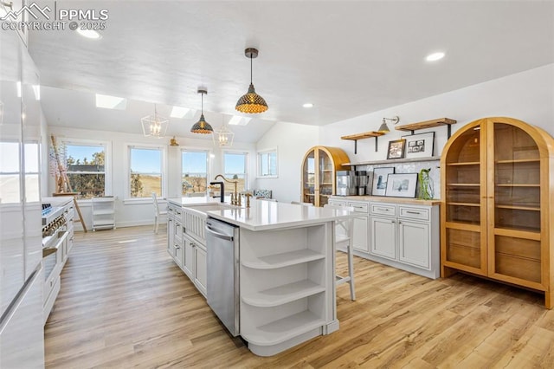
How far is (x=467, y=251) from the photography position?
10.6 ft

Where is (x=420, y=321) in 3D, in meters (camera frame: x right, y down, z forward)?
(1.26, 1.20, 2.34)

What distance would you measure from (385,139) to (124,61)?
385cm

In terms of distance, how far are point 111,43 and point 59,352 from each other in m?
2.50

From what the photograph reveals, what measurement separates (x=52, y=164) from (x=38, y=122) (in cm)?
604

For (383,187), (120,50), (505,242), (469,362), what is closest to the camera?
(469,362)

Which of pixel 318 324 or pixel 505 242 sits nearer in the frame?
pixel 318 324

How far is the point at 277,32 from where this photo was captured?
2.20m

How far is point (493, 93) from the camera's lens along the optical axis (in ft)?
10.5

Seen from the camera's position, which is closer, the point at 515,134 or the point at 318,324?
the point at 318,324

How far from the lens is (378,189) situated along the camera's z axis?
14.8ft

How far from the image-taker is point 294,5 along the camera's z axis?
1864mm

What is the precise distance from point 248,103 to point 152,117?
4690 mm

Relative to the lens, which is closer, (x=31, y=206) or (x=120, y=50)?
(x=31, y=206)

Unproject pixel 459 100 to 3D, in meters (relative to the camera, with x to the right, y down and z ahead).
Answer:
(2.41, -1.11, 3.52)

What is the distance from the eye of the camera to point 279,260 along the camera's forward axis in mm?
2043

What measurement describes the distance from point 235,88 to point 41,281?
9.40 ft

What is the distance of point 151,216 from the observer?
730 centimetres

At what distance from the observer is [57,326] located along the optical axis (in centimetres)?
226

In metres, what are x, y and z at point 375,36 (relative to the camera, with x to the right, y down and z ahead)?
(0.84, -1.27, 2.28)

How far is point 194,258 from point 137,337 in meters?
0.94

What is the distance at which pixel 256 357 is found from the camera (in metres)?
1.90

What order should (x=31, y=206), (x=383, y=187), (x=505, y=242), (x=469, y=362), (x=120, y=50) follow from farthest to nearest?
(x=383, y=187), (x=505, y=242), (x=120, y=50), (x=469, y=362), (x=31, y=206)
